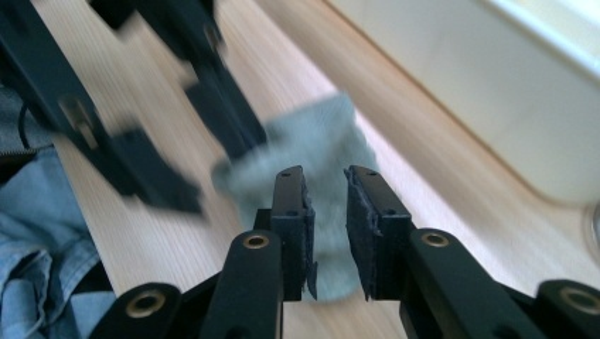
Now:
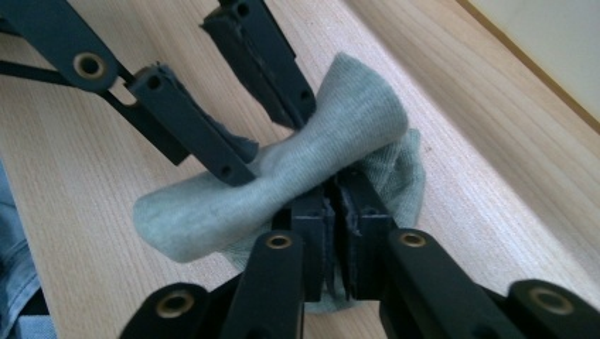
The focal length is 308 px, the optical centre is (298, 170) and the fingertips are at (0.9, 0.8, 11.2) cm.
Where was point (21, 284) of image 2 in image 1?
[71, 272]
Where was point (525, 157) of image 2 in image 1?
[440, 168]
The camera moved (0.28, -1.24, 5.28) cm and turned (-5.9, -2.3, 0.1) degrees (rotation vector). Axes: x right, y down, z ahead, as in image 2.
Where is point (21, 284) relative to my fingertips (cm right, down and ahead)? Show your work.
Same point in image 1: (71, 272)
Lens distortion: small
With the camera's turn undone = (71, 272) rotated by (5.9, 2.3, -0.1) degrees = (96, 236)
Disparity in x = 96 - 21 = 75 px
Pixels from centre = 96 - 298 = -202 px
Depth = (focal length * move right - pixels from centre * move ahead) / disparity = (308 * 0.28 - (-202) * 5.28) / 75 = (86.24 - (-1066.56)) / 75 = 1152.8 / 75 = 15.4 cm
Right of the camera = (x - centre x) * depth / focal length = (21 - 298) * 15.4 / 308 = -13.9 cm
Down from the camera = (y - centre y) * depth / focal length = (284 - 170) * 15.4 / 308 = 5.7 cm
From the fingertips = (right, down, depth) - fingertips = (-13.9, 5.7, 15.4) - (0.9, 0.8, 11.2) = (-14.8, 4.9, 4.2) cm
Would closing now pinch that exact spot? no
